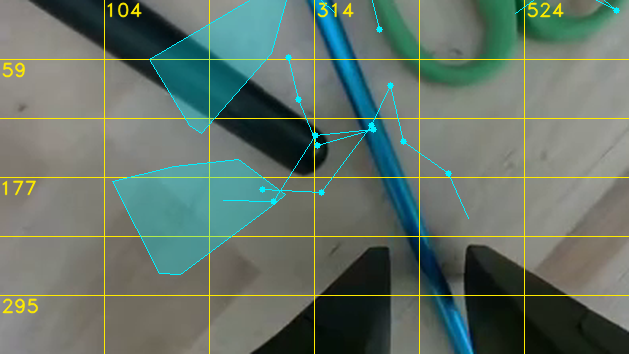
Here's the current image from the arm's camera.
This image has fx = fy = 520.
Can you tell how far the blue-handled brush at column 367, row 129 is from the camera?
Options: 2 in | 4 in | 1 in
4 in

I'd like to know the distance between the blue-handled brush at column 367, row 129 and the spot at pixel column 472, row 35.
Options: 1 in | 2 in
1 in

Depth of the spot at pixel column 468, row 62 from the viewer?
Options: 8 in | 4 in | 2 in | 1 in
4 in

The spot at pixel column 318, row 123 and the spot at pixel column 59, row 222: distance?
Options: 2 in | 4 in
2 in

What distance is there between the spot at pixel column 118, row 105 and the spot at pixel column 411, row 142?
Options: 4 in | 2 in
2 in

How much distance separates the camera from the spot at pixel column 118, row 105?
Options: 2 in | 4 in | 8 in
4 in

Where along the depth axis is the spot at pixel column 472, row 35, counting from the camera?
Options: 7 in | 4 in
4 in

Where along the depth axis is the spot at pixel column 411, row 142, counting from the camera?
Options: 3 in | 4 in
4 in

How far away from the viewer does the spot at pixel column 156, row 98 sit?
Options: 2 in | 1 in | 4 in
4 in

